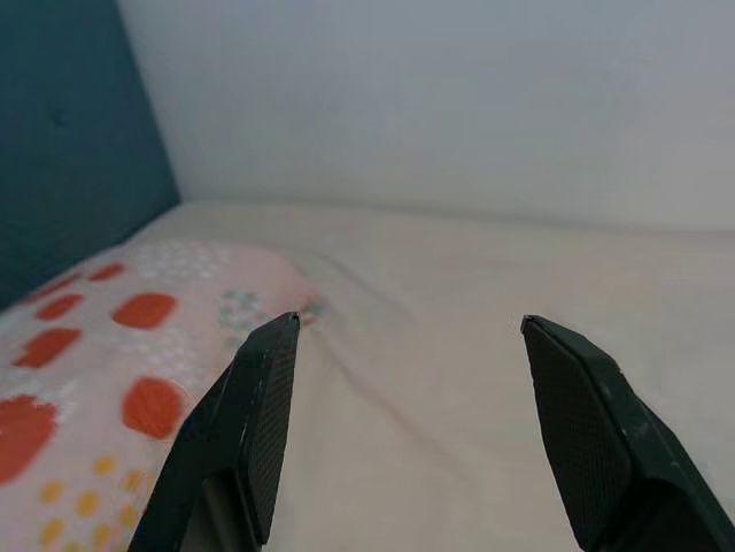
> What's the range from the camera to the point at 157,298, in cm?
~51.1 centimeters.
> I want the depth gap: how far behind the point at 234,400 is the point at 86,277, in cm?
~48.6 centimeters.
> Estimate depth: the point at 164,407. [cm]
~41.9 centimeters.
